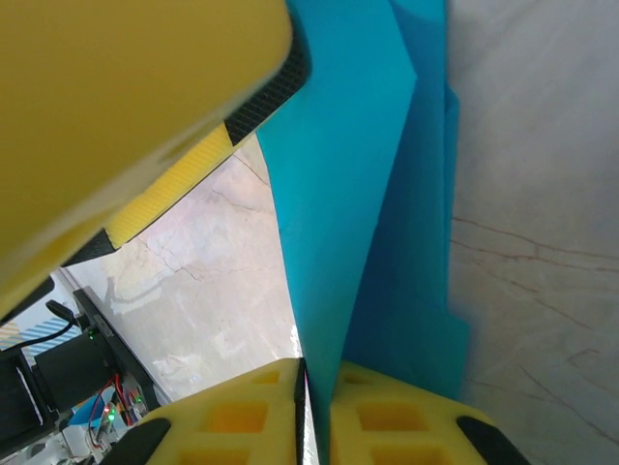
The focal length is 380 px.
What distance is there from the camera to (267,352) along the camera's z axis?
140mm

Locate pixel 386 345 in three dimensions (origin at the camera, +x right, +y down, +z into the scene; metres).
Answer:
(0.017, 0.023, 0.079)

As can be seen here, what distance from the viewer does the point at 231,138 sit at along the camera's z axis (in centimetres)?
8.0

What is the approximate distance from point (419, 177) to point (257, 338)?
0.097 metres

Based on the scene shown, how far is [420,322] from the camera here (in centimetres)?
7.4

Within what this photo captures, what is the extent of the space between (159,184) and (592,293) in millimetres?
83

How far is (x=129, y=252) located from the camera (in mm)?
234

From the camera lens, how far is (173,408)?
0.067 metres

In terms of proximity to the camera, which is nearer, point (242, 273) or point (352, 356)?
point (352, 356)

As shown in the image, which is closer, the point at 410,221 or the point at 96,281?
the point at 410,221

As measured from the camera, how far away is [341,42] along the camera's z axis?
68 millimetres

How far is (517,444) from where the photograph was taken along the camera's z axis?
0.073 meters

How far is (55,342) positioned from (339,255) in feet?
1.488

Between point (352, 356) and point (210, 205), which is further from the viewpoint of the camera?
point (210, 205)

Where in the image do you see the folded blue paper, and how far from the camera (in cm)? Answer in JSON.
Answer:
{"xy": [358, 194], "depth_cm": 7.6}

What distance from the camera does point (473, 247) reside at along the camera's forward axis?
6.6 centimetres

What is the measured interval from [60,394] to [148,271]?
9.04 inches

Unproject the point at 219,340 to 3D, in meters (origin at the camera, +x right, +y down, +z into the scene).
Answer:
(-0.039, 0.048, 0.173)
